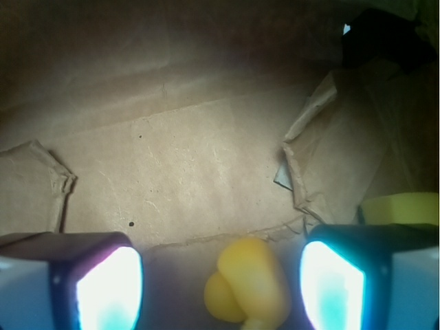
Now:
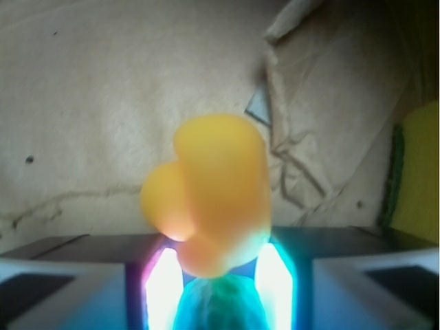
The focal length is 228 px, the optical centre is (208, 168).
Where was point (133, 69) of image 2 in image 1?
[196, 159]
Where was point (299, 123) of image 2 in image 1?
[311, 187]
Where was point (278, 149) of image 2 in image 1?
[299, 206]
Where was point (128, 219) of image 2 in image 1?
[201, 261]
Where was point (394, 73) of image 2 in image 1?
[375, 144]
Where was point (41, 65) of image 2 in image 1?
[134, 158]
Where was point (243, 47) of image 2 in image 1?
[267, 137]
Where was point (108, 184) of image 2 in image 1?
[186, 238]
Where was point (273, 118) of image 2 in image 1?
[293, 186]
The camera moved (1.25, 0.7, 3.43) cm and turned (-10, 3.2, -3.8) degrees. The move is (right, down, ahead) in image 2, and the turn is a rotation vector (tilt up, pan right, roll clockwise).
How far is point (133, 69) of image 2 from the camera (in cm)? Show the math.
In image 1: (196, 159)
Lens distortion: small
Corrected for the turn = (196, 159) rotated by (10, -3.2, 3.8) degrees = (185, 117)
Disparity in x = 185 - 133 = 52 px
Pixels from centre = 185 - 208 = -23 px
Depth = (focal length * move right - pixels from centre * move ahead) / disparity = (228 * 1.25 - (-23) * 3.43) / 52 = (285 - (-78.89)) / 52 = 363.89 / 52 = 7.0 cm
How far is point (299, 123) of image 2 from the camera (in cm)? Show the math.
In image 1: (311, 187)
Lens distortion: small
Corrected for the turn = (311, 187) rotated by (10, -3.2, 3.8) degrees = (296, 153)
Disparity in y = 153 - 123 = 30 px
Pixels from centre = 153 - 168 = -15 px
Depth = (focal length * move down - pixels from centre * move ahead) / disparity = (228 * 0.7 - (-15) * 3.43) / 30 = (159.6 - (-51.45)) / 30 = 211.05 / 30 = 7.0 cm
